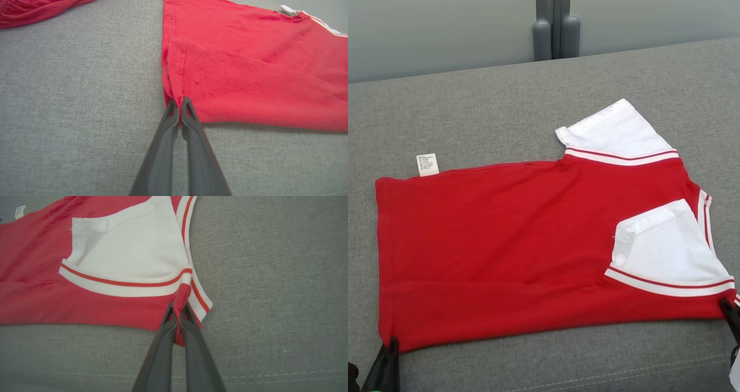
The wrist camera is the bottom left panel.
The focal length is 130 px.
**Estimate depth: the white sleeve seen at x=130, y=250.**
14.5 cm

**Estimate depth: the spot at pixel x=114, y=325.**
13.5 cm

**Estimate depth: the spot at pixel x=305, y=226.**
11.6 cm

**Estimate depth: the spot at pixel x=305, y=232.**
11.4 cm

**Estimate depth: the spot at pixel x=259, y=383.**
10.0 cm

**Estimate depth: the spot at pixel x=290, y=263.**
10.9 cm

